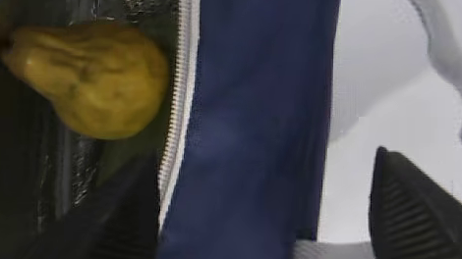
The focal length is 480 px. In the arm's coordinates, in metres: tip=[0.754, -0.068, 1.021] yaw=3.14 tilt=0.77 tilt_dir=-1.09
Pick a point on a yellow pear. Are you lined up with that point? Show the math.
Yellow pear: pixel (101, 72)
Spot straight below the gripper: (393, 190)
Error right in the picture ≈ -0.102 m
Error up in the picture ≈ 0.054 m
Picture right, in the arm's axes = (cos(yaw), sin(yaw)) = (cos(3.14), sin(3.14)) = (-1.000, 0.002)
Picture up, in the arm's axes = (-sin(yaw), cos(yaw)) = (-0.002, -1.000)
Move = error right × picture right + error up × picture up = -0.102 × (-1.000, 0.002) + 0.054 × (-0.002, -1.000) = (0.102, -0.054) m
New position = tip + move = (0.754, -0.068) + (0.102, -0.054) = (0.856, -0.122) m
Distance to move = √(0.102² + (-0.054)²) = 0.115 m
Lined up (within 0.02 m)? 0.115 ≥ 0.02, so no
